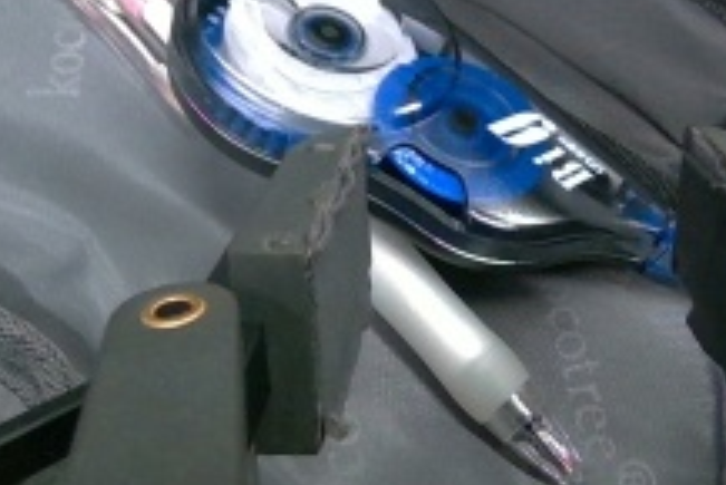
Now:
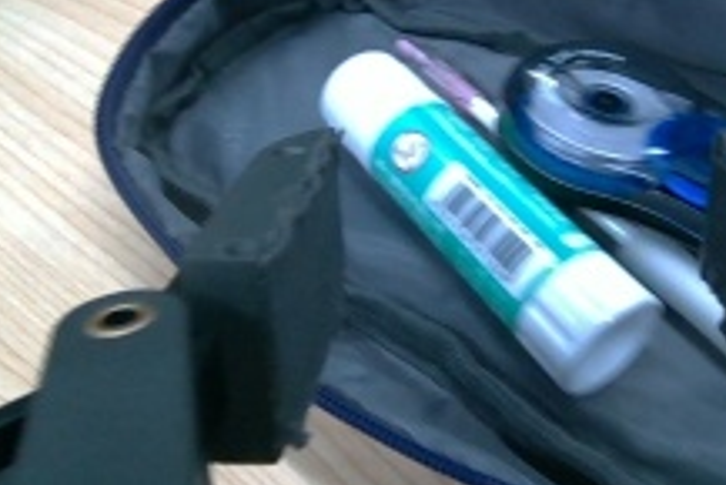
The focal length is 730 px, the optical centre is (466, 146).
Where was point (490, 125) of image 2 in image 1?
[163, 42]
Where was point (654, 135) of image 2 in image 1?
[383, 87]
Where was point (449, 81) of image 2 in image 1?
out of view
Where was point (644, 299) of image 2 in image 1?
hidden
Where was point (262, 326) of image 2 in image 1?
on the gripper
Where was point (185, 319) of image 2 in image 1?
on the gripper
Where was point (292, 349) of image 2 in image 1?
on the gripper
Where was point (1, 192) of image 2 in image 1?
out of view
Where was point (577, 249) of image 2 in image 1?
hidden
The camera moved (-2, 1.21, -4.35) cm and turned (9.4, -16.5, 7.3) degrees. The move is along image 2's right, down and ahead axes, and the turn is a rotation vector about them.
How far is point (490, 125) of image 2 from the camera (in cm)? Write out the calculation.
In image 1: (163, 42)
Lens distortion: small
With the camera's turn undone = (163, 42) rotated by (-9.4, 16.5, -7.3) degrees = (387, 189)
Parallax in x = 387 - 490 = -103 px
Pixels from centre = 387 - 466 = -79 px
Depth = (focal length · move right - pixels from centre · move ahead) / parallax = (730 · (-2) - (-79) · (-4.35)) / (-103) = (-1460 - 343.65) / (-103) = -1803.65 / (-103) = 17.5 cm
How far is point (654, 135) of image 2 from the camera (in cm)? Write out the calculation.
In image 1: (383, 87)
Lens distortion: small
With the camera's turn undone = (383, 87) rotated by (-9.4, 16.5, -7.3) degrees = (596, 205)
Parallax in y = 205 - 135 = 70 px
Pixels from centre = 205 - 146 = 59 px
Depth = (focal length · move down - pixels from centre · move ahead) / parallax = (730 · 1.21 - 59 · (-4.35)) / 70 = (883.3 - (-256.65)) / 70 = 1139.95 / 70 = 16.3 cm
